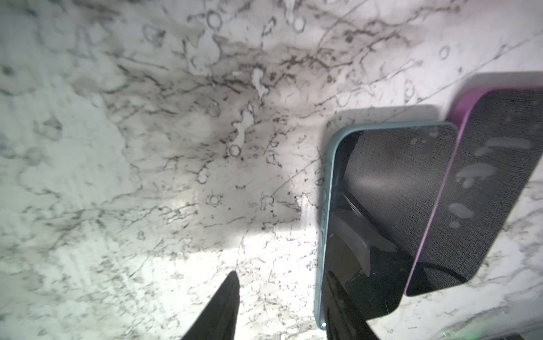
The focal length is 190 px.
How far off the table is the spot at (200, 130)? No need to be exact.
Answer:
0 cm
